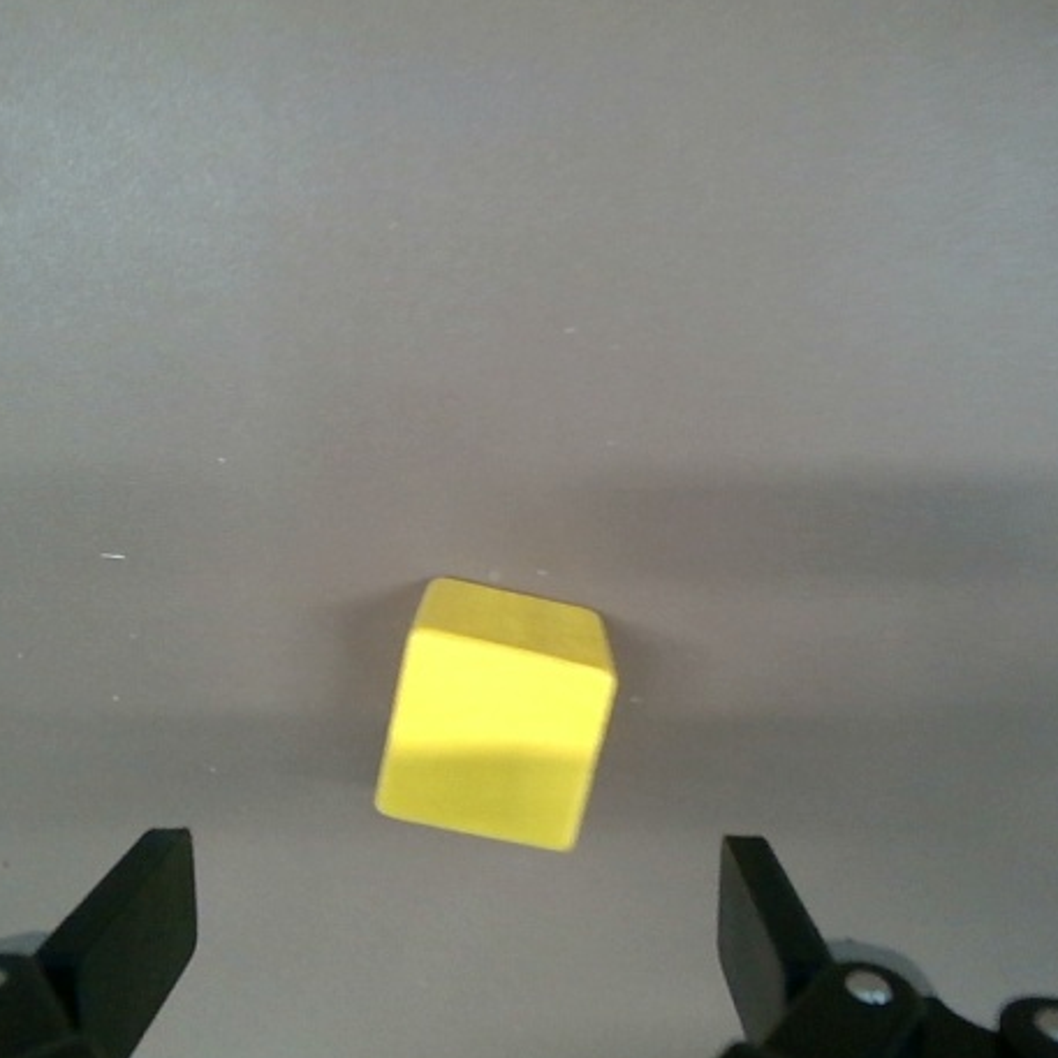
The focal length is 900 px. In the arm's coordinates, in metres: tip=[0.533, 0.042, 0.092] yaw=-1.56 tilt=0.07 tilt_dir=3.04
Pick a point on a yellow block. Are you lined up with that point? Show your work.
Yellow block: pixel (498, 714)
Spot straight below the gripper: (478, 743)
Error right in the picture ~ 0.005 m
Error up in the picture ~ 0.008 m
Picture right, in the arm's axes = (cos(yaw), sin(yaw)) = (cos(-1.56), sin(-1.56)) = (0.011, -1.000)
Picture up, in the arm's axes = (-sin(yaw), cos(yaw)) = (1.000, 0.011)
Move = error right * picture right + error up * picture up = 0.005 * (0.011, -1.000) + 0.008 * (1.000, 0.011) = (0.008, -0.005) m
New position = tip + move = (0.533, 0.042) + (0.008, -0.005) = (0.541, 0.037) m
Length of the move = sqrt(0.008**2 + (-0.005)**2) = 0.009 m
Lined up (within 0.02 m)? 0.009 < 0.02, so yes
